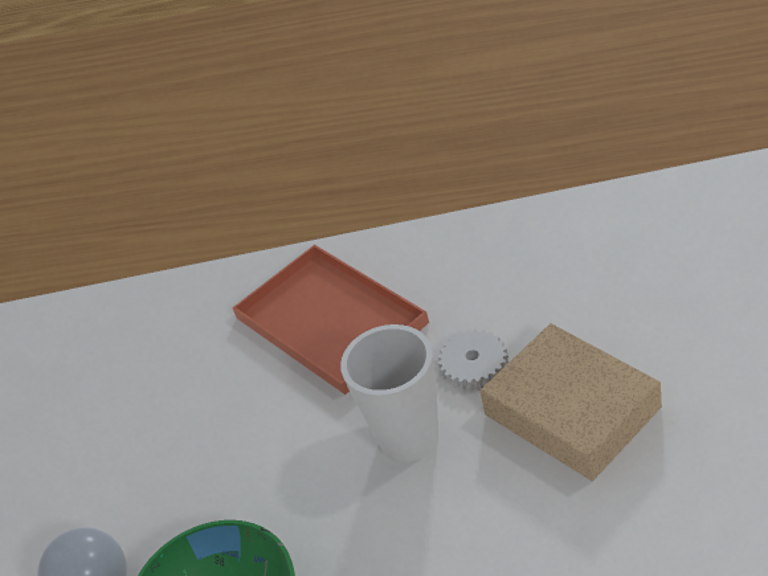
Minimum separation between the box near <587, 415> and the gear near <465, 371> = 1.0 centimetres
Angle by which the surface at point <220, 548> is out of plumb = 37°
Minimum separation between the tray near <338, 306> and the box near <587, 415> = 7.4 centimetres
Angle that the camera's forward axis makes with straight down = 47°
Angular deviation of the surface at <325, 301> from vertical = 90°
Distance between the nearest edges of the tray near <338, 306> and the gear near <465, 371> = 2.5 centimetres
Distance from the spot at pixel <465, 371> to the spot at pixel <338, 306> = 10.5 centimetres
